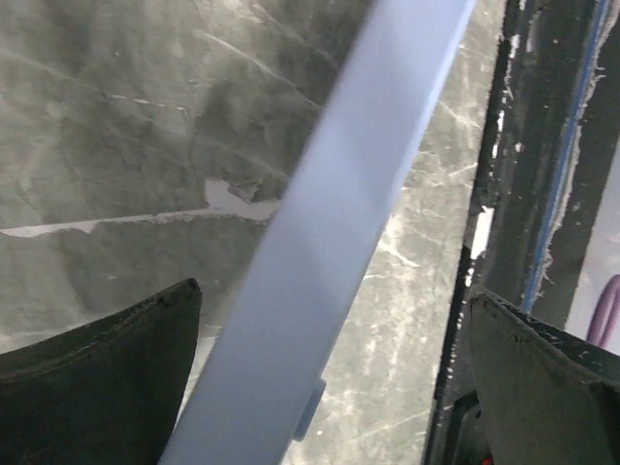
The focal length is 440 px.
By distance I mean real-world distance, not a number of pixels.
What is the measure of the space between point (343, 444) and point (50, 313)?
6.40 inches

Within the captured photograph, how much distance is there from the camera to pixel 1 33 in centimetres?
11.6

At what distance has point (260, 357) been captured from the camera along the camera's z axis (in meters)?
0.105

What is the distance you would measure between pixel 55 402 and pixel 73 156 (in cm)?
7.7

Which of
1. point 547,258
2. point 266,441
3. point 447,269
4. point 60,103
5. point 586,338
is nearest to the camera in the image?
point 266,441

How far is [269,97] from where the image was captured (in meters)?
0.153

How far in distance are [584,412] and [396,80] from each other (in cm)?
8.2

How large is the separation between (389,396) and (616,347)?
0.281 metres

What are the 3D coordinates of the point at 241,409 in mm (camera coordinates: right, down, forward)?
(-16, 41, 105)

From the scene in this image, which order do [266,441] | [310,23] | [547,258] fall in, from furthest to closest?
[547,258] > [310,23] > [266,441]

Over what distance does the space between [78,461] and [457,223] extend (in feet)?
0.614

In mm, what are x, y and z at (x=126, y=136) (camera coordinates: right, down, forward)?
(-54, -29, 137)

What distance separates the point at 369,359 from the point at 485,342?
0.356ft

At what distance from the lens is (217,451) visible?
104mm

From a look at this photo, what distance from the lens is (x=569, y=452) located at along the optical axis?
7.4 centimetres

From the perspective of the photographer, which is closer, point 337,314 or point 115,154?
point 337,314

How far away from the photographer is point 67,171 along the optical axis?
0.133m

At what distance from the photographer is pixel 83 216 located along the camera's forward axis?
139 millimetres

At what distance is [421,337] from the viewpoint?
9.43 inches

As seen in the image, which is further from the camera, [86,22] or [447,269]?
[447,269]

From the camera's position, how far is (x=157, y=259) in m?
0.154

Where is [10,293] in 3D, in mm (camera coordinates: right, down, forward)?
(-86, 18, 136)

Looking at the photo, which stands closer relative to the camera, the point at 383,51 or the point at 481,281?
the point at 383,51
